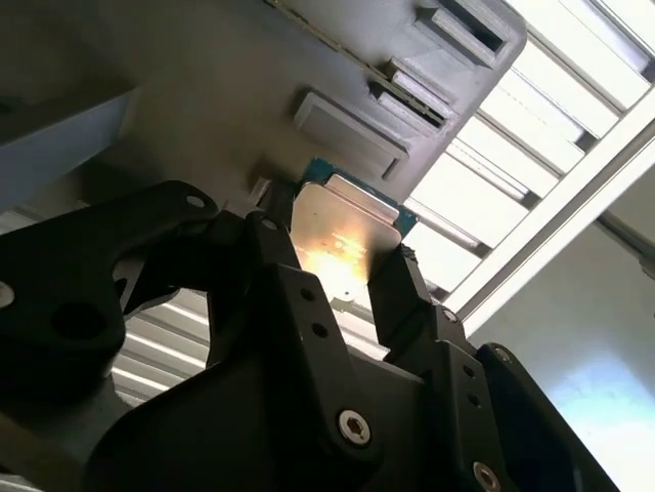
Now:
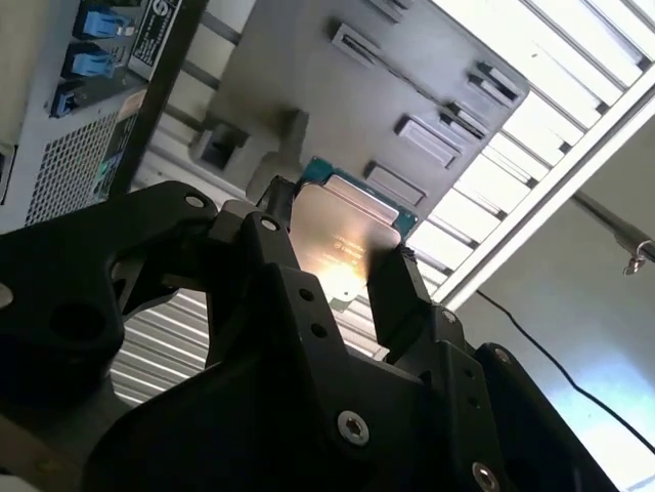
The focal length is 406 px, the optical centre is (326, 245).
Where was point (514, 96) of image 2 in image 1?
[498, 44]
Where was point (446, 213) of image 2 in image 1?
hidden
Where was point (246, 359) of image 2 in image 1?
on the gripper
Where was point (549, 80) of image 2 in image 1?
[562, 19]
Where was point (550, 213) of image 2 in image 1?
[558, 245]
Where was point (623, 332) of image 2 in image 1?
[624, 338]
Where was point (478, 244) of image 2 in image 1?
[447, 292]
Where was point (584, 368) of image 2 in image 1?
[582, 376]
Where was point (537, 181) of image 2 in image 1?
[539, 196]
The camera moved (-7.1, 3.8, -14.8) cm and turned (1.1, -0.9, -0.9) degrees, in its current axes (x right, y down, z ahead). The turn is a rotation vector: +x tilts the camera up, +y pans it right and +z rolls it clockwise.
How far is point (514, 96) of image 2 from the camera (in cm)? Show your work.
In image 1: (498, 44)
Lens distortion: small
Without the rotation = (498, 44) rotated by (-1.1, 0.9, 0.9) degrees = (507, 55)
Parallax in y = 55 - 96 = -41 px
Pixels from centre = 55 - 245 = -190 px
Depth = (focal length * move down - pixels from centre * move ahead) / parallax = (406 * 3.8 - (-190) * (-14.8)) / (-41) = (1542.8 - 2812) / (-41) = -1269.2 / (-41) = 31.0 cm
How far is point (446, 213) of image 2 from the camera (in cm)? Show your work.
In image 1: hidden, so can't triangulate
Estimated depth ~ 39.3 cm
